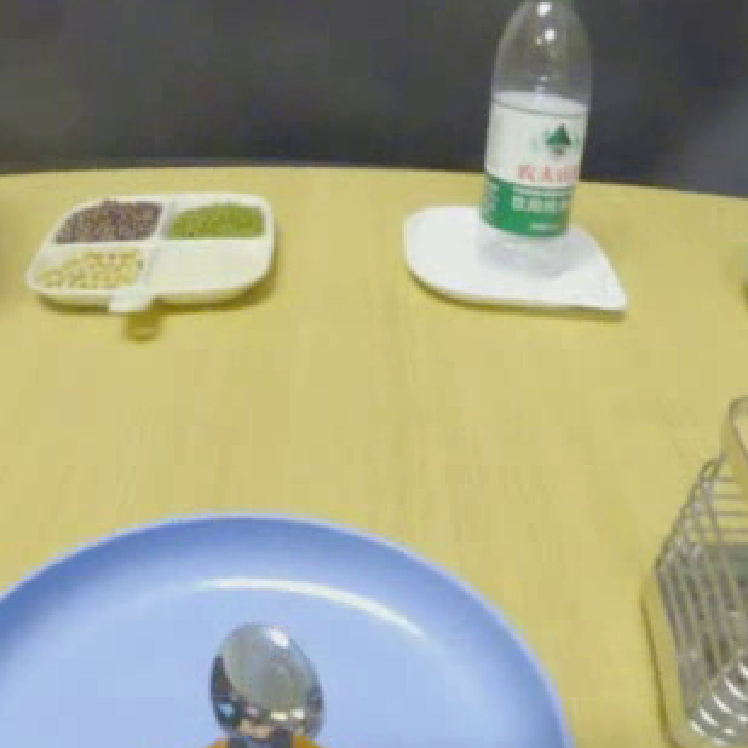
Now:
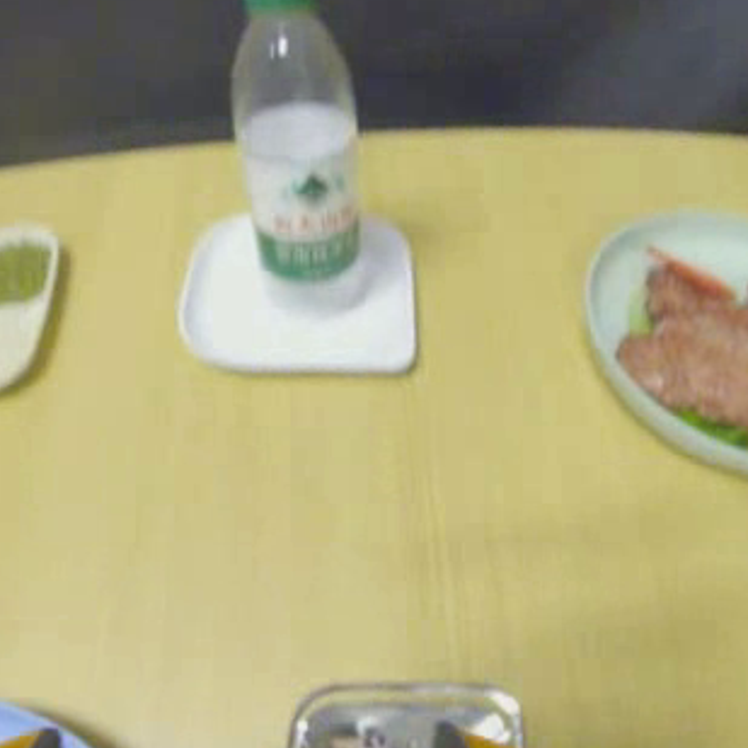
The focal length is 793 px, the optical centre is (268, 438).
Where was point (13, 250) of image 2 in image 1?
[221, 206]
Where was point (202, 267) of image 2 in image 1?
[417, 231]
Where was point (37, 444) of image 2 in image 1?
[264, 346]
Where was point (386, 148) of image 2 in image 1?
hidden
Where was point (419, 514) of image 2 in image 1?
[664, 412]
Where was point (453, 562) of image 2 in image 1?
[706, 447]
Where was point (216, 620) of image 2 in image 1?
[503, 481]
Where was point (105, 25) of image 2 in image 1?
[306, 52]
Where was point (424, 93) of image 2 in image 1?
hidden
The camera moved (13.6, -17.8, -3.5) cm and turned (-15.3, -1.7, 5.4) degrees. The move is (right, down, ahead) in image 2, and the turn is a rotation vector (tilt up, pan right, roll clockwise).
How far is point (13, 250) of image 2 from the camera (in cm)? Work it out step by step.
Same point in image 1: (221, 206)
Lens distortion: too large to triangulate
Depth ~ 52.0 cm
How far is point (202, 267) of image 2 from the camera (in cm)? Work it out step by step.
Same point in image 1: (417, 231)
Lens distortion: too large to triangulate
Depth ~ 50.1 cm
